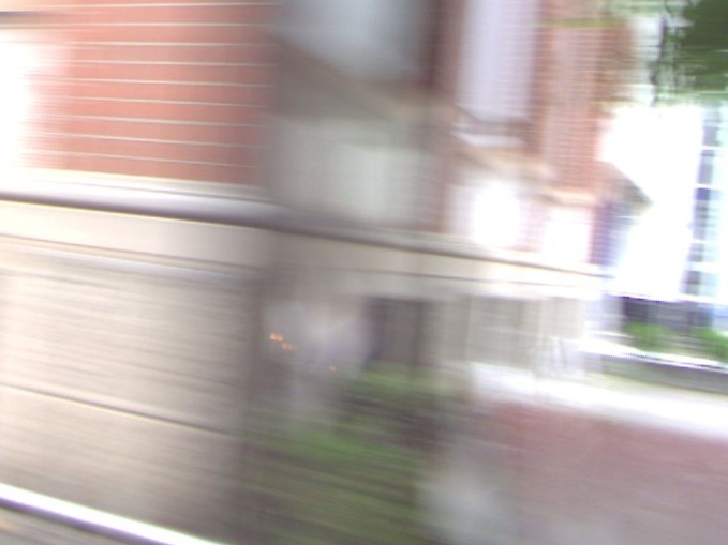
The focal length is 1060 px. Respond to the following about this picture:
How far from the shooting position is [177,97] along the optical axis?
4.24 meters

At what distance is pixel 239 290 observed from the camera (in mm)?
4203

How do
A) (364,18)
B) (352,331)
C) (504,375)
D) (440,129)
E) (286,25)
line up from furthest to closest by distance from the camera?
(504,375) > (440,129) > (364,18) > (352,331) > (286,25)

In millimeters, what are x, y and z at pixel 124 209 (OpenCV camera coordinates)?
(-957, -244, 4181)

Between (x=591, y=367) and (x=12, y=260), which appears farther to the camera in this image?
(x=591, y=367)

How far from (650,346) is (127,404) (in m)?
11.7

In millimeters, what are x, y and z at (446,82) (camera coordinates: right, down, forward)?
(541, -1266, 7641)

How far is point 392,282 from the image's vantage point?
263 inches

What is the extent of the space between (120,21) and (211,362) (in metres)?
1.44

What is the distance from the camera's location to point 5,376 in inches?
171

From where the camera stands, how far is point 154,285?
13.4 ft

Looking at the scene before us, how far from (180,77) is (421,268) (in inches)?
131

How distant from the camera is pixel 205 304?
405 cm

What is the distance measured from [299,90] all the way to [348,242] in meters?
1.13

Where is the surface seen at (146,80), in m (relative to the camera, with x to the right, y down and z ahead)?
(-0.89, -0.76, 4.28)

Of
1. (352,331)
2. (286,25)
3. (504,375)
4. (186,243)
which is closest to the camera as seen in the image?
(186,243)

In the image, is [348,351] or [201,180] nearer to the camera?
[201,180]

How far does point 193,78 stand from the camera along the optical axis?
4.21 metres

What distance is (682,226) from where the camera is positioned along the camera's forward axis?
88.9 feet

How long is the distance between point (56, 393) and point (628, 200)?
22605 mm

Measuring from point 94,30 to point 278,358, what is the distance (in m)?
1.58

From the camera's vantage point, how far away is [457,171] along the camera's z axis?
7.83 metres

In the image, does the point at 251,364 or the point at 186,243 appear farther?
the point at 251,364
